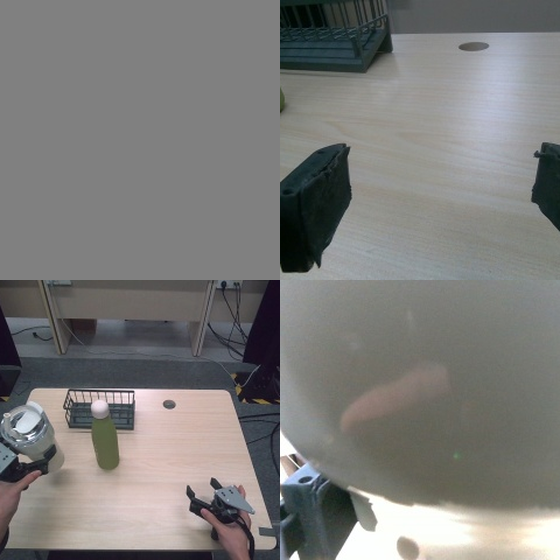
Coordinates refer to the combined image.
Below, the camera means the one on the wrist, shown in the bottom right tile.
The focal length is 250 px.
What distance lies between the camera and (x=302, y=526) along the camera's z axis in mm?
78

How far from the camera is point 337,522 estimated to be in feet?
0.270

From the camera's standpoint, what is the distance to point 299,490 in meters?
0.075

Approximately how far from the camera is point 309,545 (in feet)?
0.258

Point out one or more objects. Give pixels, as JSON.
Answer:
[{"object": "tumbler", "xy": [478, 397]}]

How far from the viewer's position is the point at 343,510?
85mm

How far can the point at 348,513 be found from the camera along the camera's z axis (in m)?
0.087

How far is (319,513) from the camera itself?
0.247 ft

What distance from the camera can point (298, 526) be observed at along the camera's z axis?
7.7cm
